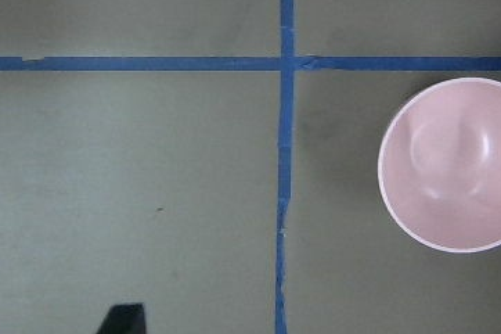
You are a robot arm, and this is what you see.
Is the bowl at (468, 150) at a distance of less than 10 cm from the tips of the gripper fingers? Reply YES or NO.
NO
